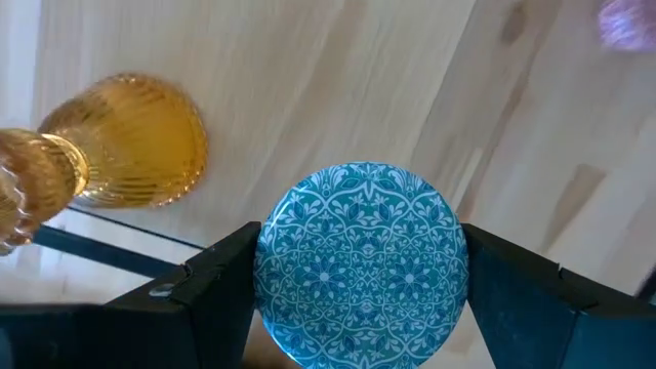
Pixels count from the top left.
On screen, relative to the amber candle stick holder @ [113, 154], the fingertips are lower.
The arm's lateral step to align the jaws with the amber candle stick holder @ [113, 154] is 9.9 cm to the left.
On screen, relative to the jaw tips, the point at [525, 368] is lower.
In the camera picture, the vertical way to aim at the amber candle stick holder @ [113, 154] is up.
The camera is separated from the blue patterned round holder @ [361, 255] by 8.7 cm.
